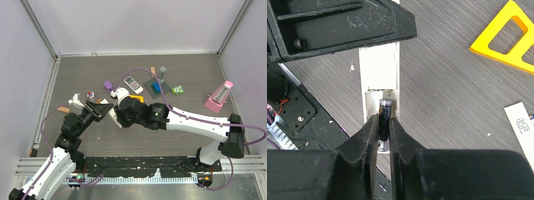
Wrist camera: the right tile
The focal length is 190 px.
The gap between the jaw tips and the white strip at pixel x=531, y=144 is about 11 in.
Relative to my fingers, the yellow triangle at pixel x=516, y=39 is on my right.
